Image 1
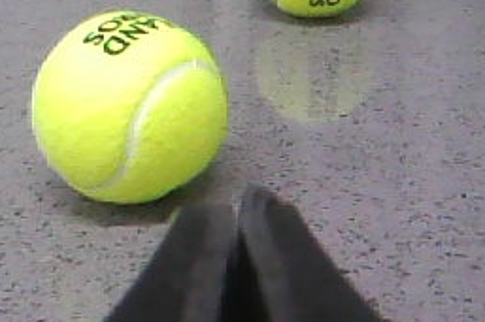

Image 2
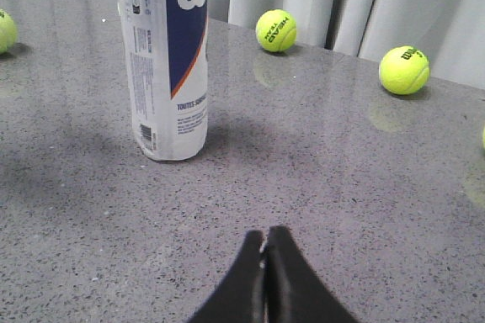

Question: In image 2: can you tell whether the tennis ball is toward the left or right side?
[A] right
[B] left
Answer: A

